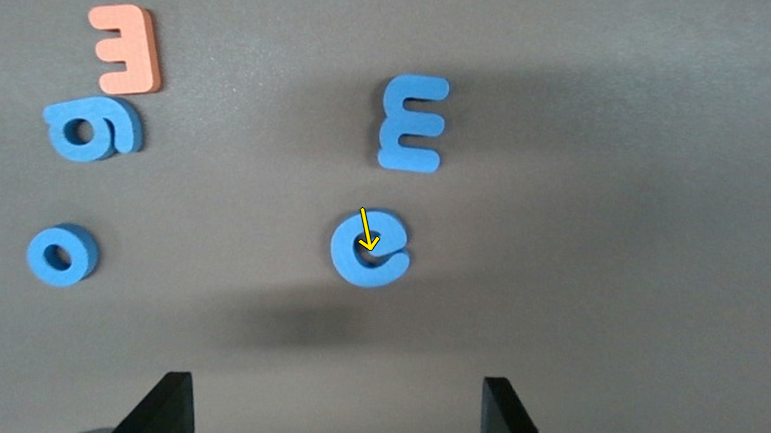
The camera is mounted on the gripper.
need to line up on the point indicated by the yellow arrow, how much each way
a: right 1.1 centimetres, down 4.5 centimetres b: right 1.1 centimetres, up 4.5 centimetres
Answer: b: right 1.1 centimetres, up 4.5 centimetres
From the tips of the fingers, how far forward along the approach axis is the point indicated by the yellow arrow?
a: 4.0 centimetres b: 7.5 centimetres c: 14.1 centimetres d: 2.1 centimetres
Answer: a: 4.0 centimetres
